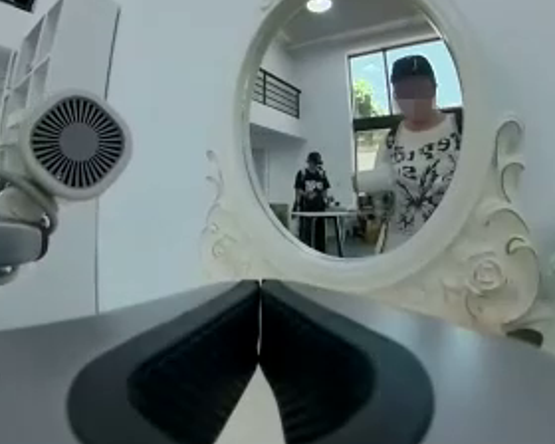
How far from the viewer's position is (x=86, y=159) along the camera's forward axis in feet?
0.513

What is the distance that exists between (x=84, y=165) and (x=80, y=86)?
46.00 inches

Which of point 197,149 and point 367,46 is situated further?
point 197,149

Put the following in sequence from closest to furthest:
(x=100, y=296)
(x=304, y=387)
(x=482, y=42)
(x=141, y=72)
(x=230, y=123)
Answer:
1. (x=304, y=387)
2. (x=482, y=42)
3. (x=230, y=123)
4. (x=141, y=72)
5. (x=100, y=296)

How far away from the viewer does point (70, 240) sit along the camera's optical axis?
1058mm

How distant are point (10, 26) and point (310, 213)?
377.6cm

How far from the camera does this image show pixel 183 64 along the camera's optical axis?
0.761 m

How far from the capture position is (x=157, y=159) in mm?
845

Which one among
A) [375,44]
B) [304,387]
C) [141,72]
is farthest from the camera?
[141,72]

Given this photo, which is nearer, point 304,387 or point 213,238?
point 304,387

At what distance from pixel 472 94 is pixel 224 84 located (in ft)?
1.700

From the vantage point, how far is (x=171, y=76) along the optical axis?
793 millimetres

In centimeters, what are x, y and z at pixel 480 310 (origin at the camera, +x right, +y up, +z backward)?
(30.0, -14.7, -42.4)

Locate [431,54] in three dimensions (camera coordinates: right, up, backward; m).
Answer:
(0.281, 0.278, -0.443)

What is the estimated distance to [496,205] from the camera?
1.326ft

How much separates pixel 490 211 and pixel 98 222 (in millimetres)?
1249

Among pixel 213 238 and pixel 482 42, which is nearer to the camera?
pixel 482 42

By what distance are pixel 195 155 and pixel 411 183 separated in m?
0.521

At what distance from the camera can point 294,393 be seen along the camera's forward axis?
10.3 cm

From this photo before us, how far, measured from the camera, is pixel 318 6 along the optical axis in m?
0.532

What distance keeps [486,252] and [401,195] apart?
0.555 ft

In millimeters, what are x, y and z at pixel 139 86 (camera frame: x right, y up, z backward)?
(-484, 450, -898)

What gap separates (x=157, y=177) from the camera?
0.847 metres
